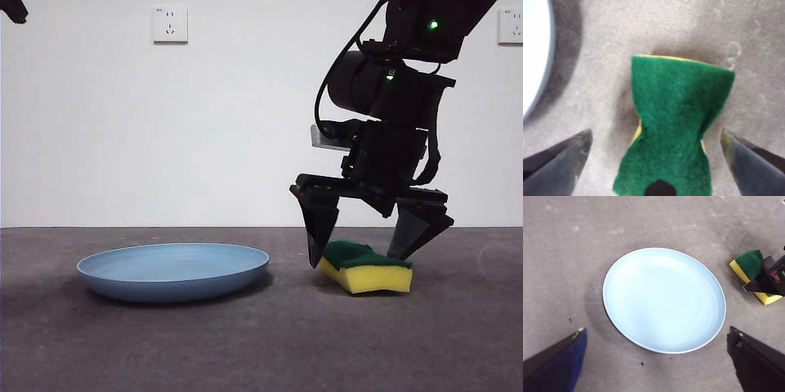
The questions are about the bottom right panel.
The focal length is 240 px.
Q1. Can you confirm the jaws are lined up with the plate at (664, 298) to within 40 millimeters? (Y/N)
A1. N

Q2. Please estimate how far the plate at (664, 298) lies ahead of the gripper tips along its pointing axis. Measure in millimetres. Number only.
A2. 263

